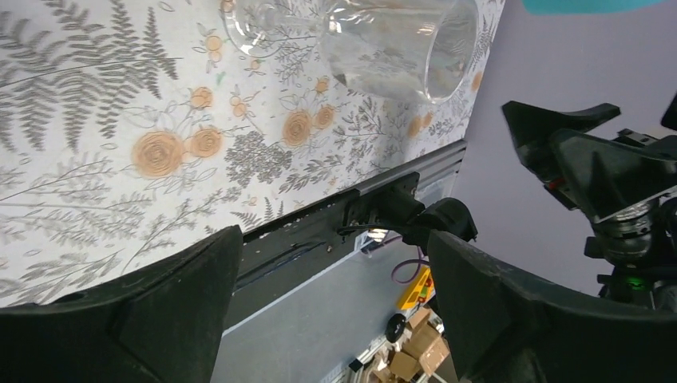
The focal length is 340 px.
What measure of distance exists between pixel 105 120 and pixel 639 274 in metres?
0.496

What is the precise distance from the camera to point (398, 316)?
0.915 m

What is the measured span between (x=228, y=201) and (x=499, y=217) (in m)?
0.659

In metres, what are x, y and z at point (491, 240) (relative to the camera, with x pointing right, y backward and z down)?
(0.366, -0.827, 0.110)

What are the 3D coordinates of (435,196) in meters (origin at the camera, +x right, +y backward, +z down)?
(0.215, -0.774, 0.003)

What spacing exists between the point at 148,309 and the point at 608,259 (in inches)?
17.32

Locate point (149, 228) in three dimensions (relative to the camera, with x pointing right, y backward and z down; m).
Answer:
(-0.165, -0.295, 0.029)

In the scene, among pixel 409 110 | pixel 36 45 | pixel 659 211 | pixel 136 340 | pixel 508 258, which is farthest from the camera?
pixel 508 258

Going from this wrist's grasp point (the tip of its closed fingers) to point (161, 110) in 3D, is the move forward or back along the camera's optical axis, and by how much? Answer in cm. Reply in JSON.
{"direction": "forward", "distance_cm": 11.2}

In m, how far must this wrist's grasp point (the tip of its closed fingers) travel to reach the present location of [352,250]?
0.443

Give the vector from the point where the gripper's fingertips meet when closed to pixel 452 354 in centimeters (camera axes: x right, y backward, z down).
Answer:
(4.1, 3.0, 3.7)

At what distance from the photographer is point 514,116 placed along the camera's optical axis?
0.342 m

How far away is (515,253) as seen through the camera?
795 millimetres

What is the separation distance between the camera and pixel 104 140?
0.241 m

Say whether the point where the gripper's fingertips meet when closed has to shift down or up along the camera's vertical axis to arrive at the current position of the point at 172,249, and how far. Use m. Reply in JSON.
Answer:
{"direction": "down", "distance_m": 0.032}

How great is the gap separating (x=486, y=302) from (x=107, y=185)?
27.1 centimetres

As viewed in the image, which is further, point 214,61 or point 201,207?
point 201,207

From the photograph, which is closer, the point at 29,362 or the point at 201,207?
the point at 29,362

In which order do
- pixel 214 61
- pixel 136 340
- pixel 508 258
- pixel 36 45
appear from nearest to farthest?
pixel 136 340
pixel 36 45
pixel 214 61
pixel 508 258

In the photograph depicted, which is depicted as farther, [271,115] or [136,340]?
[271,115]

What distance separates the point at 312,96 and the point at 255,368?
0.406 meters

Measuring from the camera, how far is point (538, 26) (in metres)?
0.628

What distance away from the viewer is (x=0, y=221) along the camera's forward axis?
0.217m

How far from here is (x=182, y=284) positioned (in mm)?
94

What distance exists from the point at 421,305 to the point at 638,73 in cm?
77.5

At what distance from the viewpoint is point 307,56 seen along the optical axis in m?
0.343

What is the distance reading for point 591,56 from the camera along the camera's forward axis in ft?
1.940
